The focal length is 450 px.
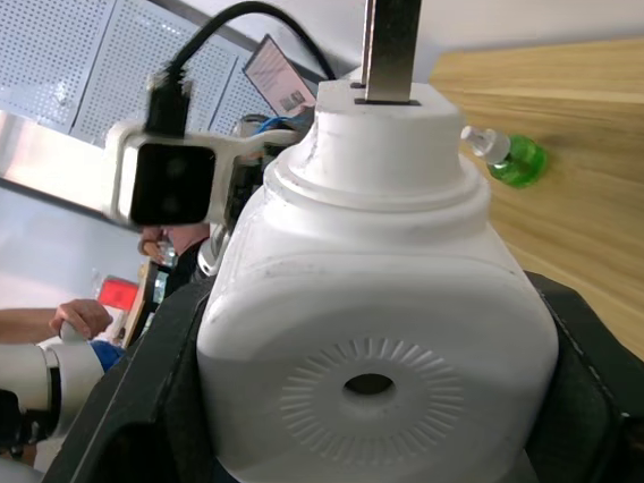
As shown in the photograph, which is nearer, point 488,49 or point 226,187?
point 226,187

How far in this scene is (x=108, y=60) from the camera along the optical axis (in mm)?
1169

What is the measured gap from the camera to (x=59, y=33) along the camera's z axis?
111.9 cm

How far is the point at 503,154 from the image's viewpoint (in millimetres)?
382

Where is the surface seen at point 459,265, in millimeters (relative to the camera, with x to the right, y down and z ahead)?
(20, 3, 63)

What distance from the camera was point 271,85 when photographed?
1.067 meters

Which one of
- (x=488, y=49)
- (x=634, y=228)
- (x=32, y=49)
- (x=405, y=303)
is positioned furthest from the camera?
(x=32, y=49)

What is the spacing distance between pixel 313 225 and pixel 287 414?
32 mm

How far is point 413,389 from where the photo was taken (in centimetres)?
7.1

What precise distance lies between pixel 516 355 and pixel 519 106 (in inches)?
17.33

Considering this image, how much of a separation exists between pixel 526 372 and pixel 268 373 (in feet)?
0.130

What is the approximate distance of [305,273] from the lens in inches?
2.45

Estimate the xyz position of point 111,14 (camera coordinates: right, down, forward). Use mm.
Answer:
(-550, -595, 1132)

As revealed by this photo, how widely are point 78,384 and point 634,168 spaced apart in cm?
43.8

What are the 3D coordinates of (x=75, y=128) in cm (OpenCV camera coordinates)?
(-68.7, -31.4, 121.4)

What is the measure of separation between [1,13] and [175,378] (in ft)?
4.589

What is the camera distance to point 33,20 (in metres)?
1.094

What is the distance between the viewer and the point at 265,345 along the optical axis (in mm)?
65

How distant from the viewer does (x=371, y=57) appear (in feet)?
0.227

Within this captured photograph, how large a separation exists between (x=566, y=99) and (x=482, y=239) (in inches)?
15.62

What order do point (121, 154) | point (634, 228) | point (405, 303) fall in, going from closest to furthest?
point (405, 303) < point (121, 154) < point (634, 228)

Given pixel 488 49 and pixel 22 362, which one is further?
pixel 488 49
